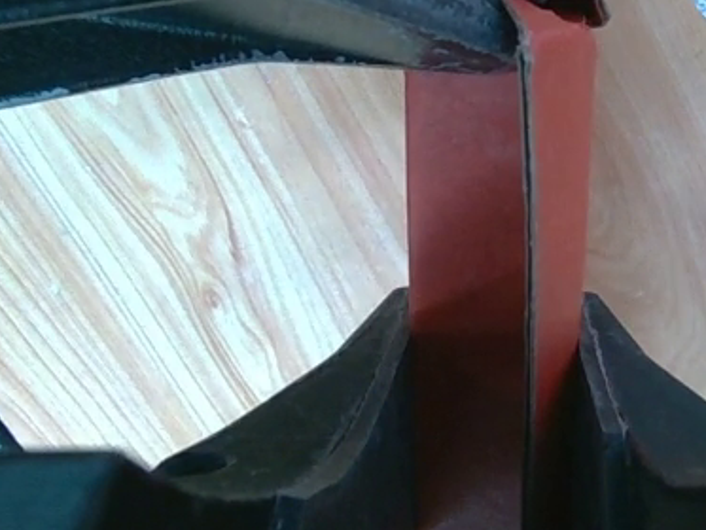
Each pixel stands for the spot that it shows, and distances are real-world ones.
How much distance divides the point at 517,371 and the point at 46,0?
69 millimetres

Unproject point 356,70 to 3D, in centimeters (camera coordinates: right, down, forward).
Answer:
(0.1, -4.4, 18.5)

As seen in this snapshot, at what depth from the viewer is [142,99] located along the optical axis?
0.654ft

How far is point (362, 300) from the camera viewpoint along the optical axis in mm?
205

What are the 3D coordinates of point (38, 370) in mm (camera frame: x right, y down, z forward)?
(-82, 27, 234)

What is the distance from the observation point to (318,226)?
201 millimetres

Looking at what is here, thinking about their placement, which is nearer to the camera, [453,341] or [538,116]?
[538,116]

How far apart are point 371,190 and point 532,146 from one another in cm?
10.4

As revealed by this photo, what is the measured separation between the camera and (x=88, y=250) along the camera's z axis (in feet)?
0.71

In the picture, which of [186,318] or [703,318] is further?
[186,318]

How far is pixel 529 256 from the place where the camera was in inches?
3.91

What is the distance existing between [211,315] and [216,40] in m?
0.13

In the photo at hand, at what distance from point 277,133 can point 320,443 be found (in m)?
0.12

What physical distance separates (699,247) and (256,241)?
107 millimetres

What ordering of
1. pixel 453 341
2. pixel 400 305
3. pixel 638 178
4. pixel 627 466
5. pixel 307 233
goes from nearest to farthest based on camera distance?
pixel 627 466 < pixel 453 341 < pixel 400 305 < pixel 638 178 < pixel 307 233

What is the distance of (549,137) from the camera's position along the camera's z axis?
94 millimetres

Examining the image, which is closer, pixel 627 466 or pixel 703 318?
pixel 627 466

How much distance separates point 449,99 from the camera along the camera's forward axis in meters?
0.10

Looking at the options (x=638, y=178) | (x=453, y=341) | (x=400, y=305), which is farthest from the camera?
(x=638, y=178)

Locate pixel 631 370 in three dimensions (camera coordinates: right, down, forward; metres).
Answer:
(0.035, 0.013, 0.099)

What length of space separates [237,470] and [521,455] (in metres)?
0.05

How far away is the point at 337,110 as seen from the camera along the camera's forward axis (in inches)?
7.45

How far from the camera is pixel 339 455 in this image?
0.258ft
